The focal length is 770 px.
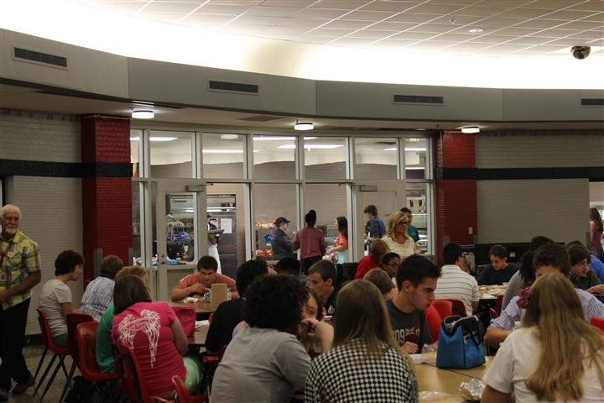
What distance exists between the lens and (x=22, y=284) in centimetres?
698

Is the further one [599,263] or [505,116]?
[505,116]

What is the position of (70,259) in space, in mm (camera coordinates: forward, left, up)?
(7070, 2125, -534)

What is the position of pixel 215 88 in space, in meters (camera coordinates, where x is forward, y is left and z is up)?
(10.36, 1.17, 1.51)

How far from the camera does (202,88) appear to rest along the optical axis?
10.2 metres

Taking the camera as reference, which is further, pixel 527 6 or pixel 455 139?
pixel 455 139

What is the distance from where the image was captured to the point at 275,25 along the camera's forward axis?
9812 millimetres

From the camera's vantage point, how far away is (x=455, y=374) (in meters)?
4.19

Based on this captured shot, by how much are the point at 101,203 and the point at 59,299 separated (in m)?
4.11

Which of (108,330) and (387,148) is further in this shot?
(387,148)

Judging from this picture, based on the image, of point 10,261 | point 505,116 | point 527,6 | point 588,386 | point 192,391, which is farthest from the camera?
point 505,116

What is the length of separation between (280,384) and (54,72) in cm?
606

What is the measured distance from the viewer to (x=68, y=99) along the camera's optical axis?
9.38m

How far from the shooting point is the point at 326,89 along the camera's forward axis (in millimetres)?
11547

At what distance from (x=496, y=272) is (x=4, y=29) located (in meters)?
6.10

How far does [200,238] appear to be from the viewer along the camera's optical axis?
12.3m

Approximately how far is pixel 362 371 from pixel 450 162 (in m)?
11.5

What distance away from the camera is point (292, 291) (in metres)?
3.39

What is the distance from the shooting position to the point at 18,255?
7.01m

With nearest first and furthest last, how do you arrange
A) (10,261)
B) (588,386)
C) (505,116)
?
(588,386)
(10,261)
(505,116)

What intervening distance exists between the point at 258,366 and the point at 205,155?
371 inches

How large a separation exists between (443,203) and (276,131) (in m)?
3.44

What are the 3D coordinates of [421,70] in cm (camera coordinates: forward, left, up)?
(1248, -193, 211)
